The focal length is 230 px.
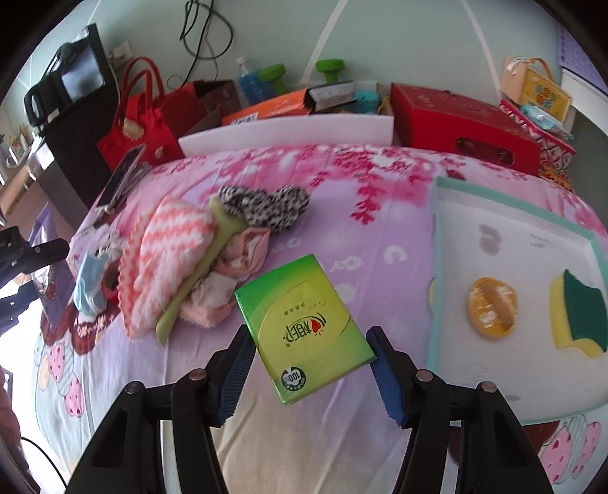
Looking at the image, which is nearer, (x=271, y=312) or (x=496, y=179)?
(x=271, y=312)

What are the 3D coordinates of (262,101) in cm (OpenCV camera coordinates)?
(-12.3, -45.0, 50.7)

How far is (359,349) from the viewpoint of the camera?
3.80 inches

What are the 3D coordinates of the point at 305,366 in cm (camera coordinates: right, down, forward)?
(-0.1, 4.2, 9.3)

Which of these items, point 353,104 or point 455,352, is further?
point 353,104

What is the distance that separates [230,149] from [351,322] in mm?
407

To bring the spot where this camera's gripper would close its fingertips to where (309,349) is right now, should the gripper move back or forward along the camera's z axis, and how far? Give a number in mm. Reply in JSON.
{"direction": "back", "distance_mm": 32}

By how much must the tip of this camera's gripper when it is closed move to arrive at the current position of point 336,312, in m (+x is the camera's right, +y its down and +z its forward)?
(0.012, -0.016, -0.024)

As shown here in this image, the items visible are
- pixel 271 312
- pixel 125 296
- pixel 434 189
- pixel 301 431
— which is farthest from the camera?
pixel 434 189

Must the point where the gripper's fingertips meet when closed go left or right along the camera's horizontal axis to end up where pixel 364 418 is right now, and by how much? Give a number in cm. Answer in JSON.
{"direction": "right", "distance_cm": 3.6}

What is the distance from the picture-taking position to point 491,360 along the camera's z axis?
12.9cm

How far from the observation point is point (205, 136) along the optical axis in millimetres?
366

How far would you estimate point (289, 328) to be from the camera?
0.10 metres

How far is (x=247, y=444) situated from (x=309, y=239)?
184 millimetres

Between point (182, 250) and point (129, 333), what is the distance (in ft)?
0.32

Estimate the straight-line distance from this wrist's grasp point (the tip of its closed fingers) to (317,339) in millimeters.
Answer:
31

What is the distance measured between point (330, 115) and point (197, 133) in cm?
25.6

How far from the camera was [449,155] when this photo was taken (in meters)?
0.28

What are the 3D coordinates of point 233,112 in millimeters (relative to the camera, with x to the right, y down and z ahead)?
(-213, -449, 540)

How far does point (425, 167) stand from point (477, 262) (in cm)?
15.9

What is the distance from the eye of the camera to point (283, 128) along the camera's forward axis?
0.34 meters

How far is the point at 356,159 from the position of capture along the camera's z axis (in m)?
0.29

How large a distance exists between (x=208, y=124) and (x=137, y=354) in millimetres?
526

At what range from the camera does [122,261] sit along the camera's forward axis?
0.18 meters

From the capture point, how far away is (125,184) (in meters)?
0.34

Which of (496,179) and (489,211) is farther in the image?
(496,179)

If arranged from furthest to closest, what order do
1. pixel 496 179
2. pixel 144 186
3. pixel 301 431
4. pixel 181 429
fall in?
pixel 144 186 > pixel 496 179 > pixel 301 431 > pixel 181 429
